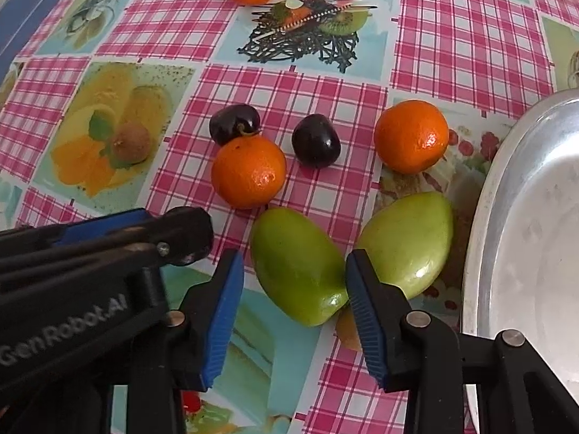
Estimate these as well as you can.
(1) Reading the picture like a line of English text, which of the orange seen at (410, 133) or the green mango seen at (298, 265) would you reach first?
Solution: the green mango
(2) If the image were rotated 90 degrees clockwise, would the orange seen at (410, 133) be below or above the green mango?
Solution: below
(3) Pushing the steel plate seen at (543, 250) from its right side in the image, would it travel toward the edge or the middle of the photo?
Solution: the middle
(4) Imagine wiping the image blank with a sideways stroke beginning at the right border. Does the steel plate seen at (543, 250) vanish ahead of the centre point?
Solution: yes
